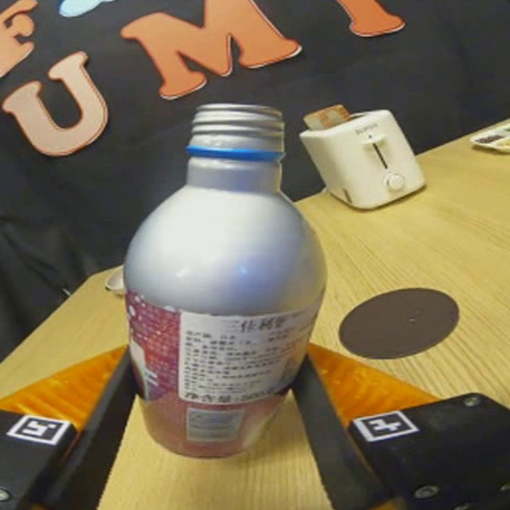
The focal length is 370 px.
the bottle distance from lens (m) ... 0.10
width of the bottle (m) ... 0.06
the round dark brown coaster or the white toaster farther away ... white toaster
